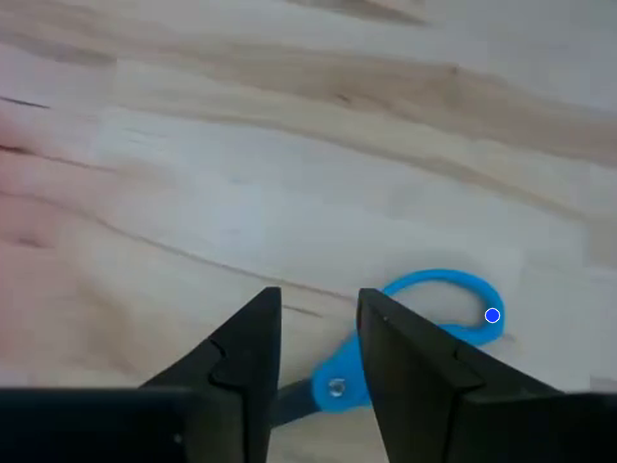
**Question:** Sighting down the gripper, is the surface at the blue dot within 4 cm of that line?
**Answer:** No.

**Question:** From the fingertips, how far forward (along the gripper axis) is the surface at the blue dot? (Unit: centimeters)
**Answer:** 4.4

